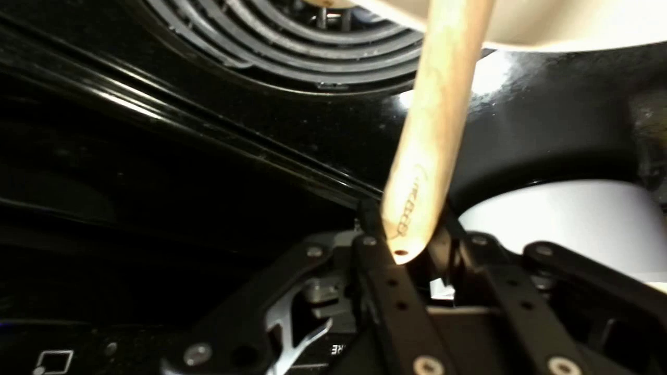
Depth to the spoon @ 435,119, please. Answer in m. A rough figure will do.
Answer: Around 0.14 metres.
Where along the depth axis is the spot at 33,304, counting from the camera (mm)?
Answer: Maybe 193 millimetres.
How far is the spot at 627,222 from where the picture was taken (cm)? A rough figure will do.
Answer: 36 centimetres from the camera.
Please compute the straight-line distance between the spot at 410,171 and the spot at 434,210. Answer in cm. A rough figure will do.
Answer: Approximately 2 centimetres.
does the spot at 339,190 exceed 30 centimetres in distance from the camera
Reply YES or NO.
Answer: YES
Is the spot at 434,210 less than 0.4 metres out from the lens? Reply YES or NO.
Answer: YES
